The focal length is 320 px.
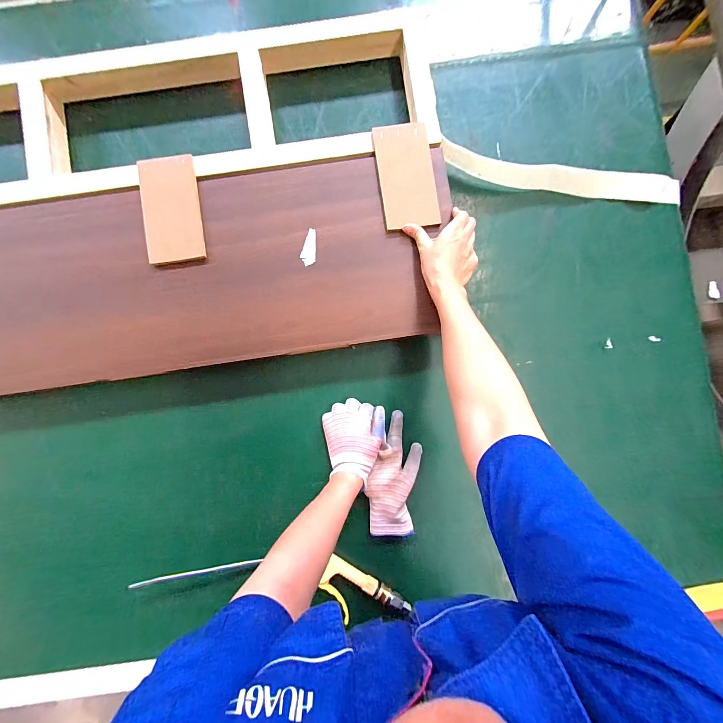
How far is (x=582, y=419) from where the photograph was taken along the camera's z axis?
1.905ft

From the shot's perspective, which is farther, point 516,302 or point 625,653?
point 516,302

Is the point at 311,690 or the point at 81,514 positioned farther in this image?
the point at 81,514

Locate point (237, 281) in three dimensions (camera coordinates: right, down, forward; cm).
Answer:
(-19.4, -12.5, 50.3)

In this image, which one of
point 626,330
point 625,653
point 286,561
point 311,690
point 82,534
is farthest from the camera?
point 82,534

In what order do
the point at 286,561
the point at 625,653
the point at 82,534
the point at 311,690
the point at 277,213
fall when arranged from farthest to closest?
1. the point at 82,534
2. the point at 277,213
3. the point at 286,561
4. the point at 311,690
5. the point at 625,653

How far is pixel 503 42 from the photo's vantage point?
1.917ft

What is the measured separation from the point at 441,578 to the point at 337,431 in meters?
0.281

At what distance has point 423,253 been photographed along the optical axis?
19.02 inches

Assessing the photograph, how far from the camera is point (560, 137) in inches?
22.82

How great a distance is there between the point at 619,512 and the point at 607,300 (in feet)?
1.220

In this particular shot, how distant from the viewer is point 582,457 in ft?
1.904

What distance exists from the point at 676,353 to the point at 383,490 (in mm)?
544

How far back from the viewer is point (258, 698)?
20.1 centimetres

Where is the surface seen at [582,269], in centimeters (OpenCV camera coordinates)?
(38.8, -16.1, 56.8)

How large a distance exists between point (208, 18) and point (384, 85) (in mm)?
360

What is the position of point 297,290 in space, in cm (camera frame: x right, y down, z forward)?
(-10.1, -11.2, 50.9)

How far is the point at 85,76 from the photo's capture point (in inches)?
21.39

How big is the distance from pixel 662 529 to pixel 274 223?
0.830m

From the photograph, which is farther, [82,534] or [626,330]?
[82,534]

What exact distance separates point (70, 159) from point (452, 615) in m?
0.851

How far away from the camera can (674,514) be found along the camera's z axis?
550 mm

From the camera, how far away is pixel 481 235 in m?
0.562
